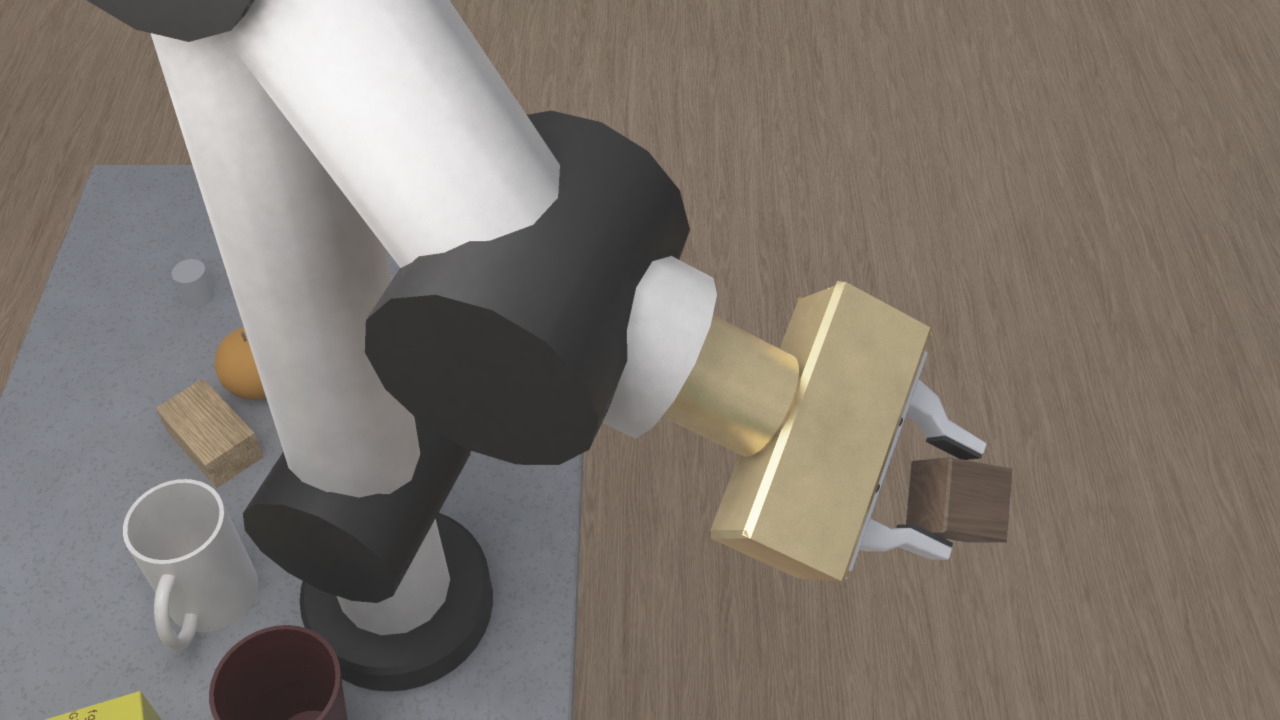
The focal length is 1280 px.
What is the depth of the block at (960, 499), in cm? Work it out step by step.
Actual span ≈ 4.8 cm
Opposite edges: (908, 495), (1009, 504)
Apparent span = √((1009 - 908)² + (504 - 495)²) = 101 px
Distance from the camera = focal length × actual span / apparent span = 1280 × 4.8 / 101 = 60.8 cm
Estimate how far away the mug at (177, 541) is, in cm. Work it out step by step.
Actual span ≈ 11.9 cm
Opposite edges: (152, 488), (219, 628)
Apparent span = √((219 - 152)² + (628 - 488)²) = 155 px
Distance from the camera = focal length × actual span / apparent span = 1280 × 11.9 / 155 = 98.3 cm
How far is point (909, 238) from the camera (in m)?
2.32
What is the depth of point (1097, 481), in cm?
199.2
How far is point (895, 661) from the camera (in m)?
1.80
